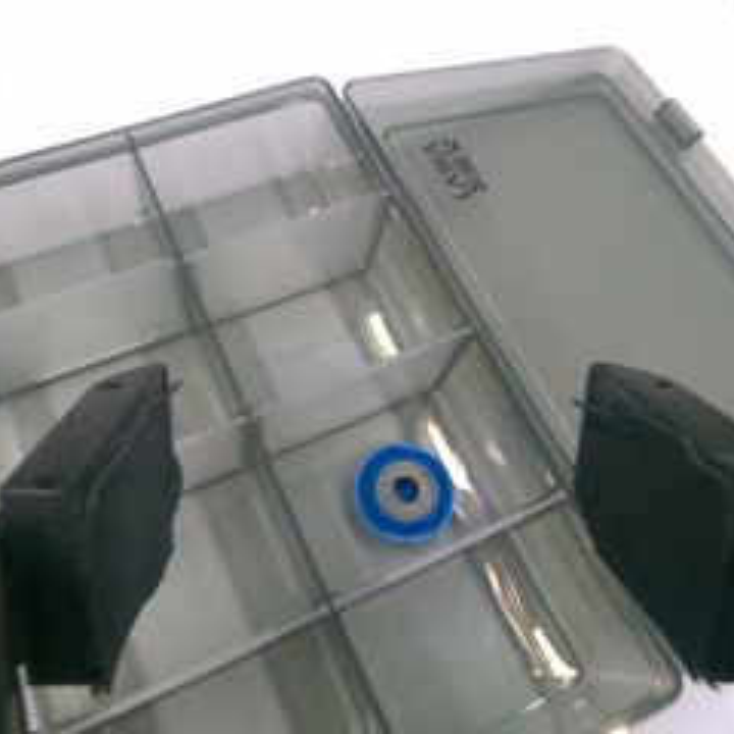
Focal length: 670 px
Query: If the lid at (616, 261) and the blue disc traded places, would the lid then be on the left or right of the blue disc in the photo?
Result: Left
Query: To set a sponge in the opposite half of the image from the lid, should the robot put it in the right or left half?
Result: Left
